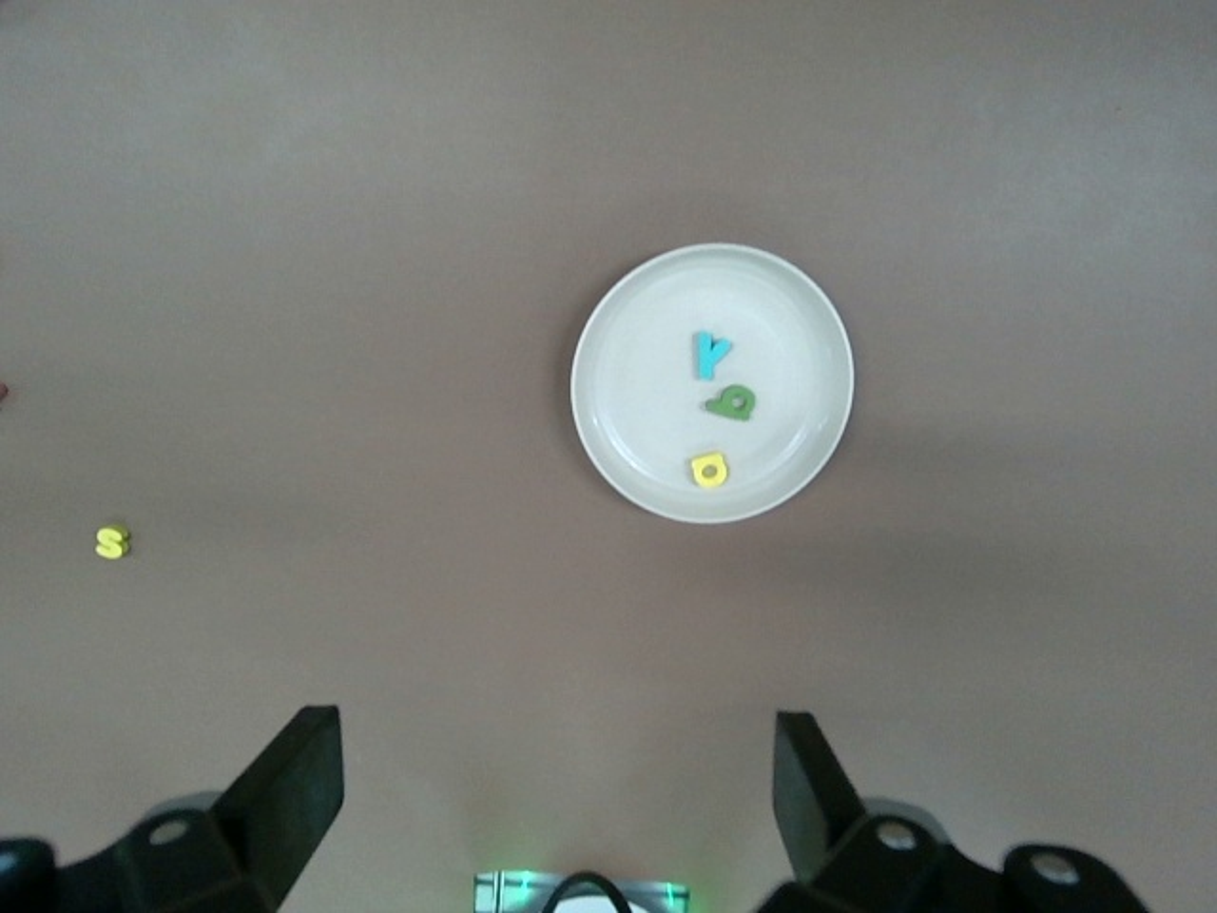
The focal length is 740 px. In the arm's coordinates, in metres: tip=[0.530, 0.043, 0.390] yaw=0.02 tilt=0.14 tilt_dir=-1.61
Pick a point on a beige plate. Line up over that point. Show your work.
Beige plate: pixel (628, 428)
Spot straight below the gripper: (597, 409)
Gap right in the picture: about 0.023 m
Gap up in the picture: about -0.016 m
Picture right, in the arm's axes = (cos(yaw), sin(yaw)) = (cos(0.02), sin(0.02)) = (1.000, 0.020)
Picture up, in the arm's axes = (-sin(yaw), cos(yaw)) = (-0.020, 1.000)
Move = gap right * picture right + gap up * picture up = 0.023 * (1.000, 0.020) + (-0.016) * (-0.020, 1.000) = (0.023, -0.016) m
Target = tip + move = (0.530, 0.043) + (0.023, -0.016) = (0.553, 0.027) m
Distance to move = sqrt(0.023^2 + (-0.016)^2) = 0.028 m
Lined up before the move (within 0.02 m)? 0.028 >= 0.02, so no
